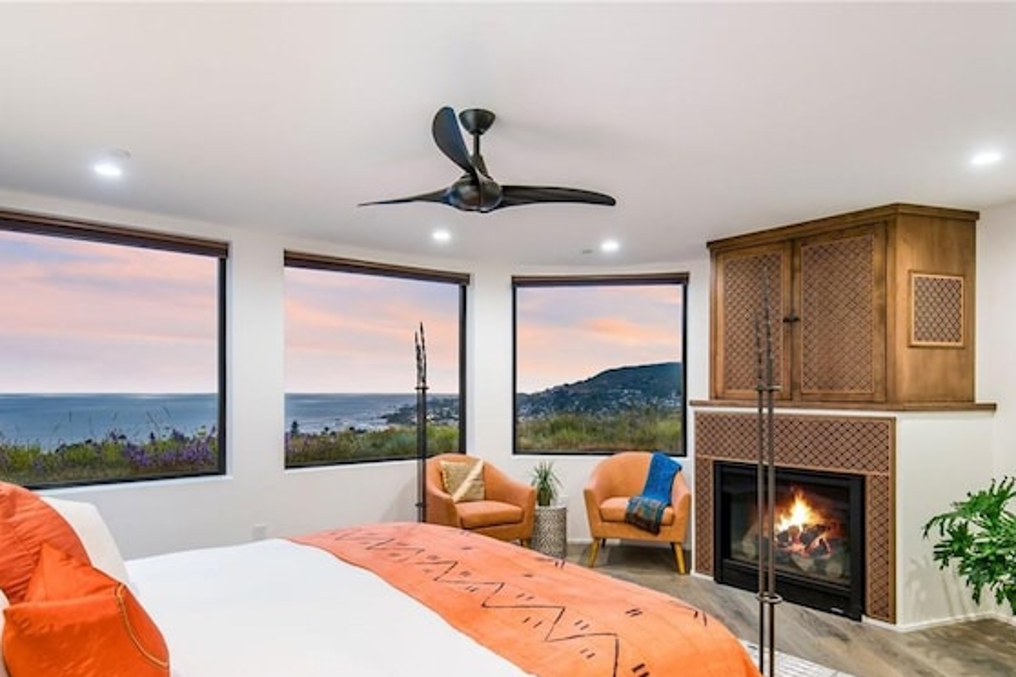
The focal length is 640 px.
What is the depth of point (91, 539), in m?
1.89
